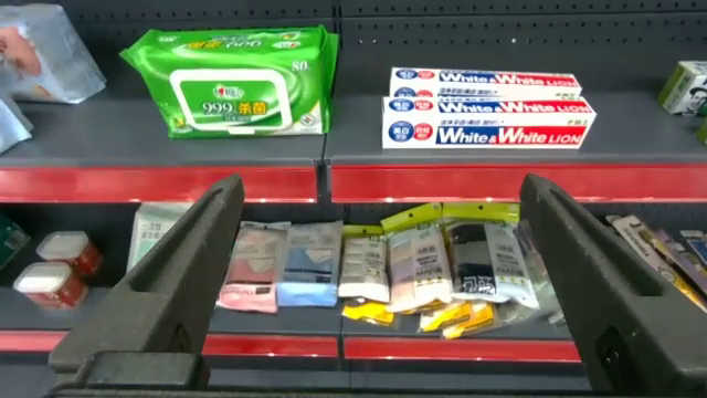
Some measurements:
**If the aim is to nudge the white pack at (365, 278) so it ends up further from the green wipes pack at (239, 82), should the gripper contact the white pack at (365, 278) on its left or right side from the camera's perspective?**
Left

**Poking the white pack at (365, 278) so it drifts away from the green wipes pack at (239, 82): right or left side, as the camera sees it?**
Left

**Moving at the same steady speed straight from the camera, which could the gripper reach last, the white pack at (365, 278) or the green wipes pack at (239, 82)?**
The white pack

